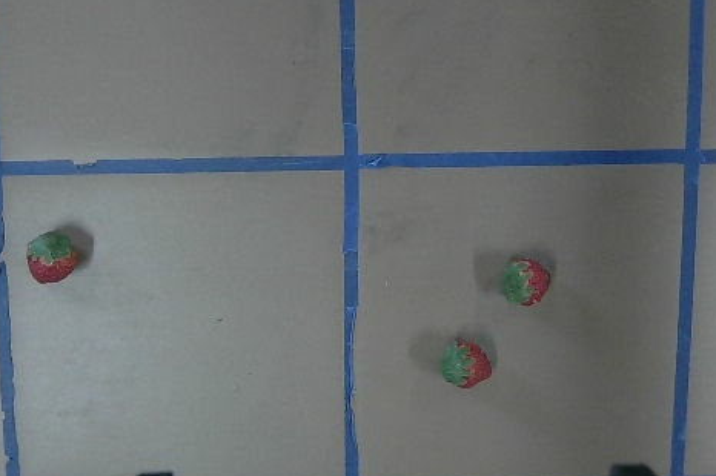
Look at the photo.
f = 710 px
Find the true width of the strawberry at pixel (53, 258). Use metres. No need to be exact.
approx. 0.03 metres
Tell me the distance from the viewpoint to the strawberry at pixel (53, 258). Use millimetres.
approx. 467 millimetres
